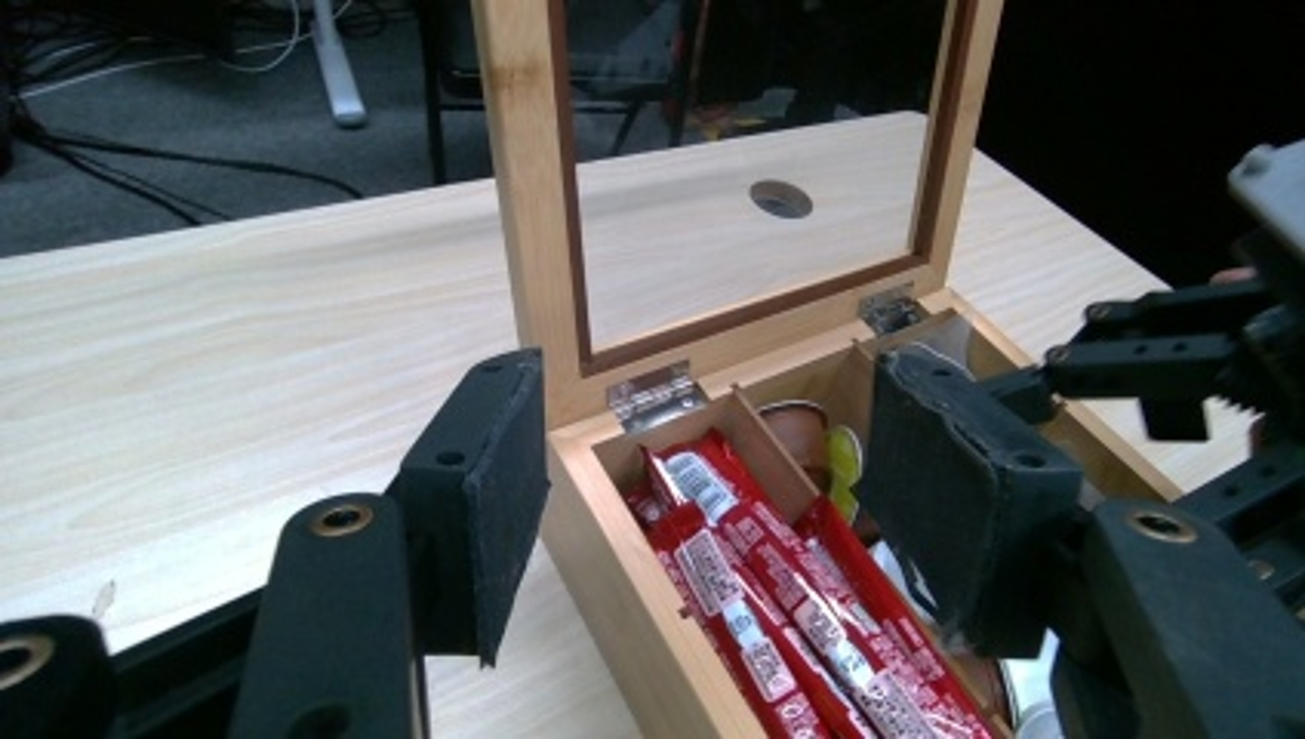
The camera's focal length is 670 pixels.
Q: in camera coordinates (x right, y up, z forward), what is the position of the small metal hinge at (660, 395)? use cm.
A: (0.3, -1.0, 26.4)
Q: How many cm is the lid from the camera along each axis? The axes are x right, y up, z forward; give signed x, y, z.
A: (3.5, 5.4, 26.9)
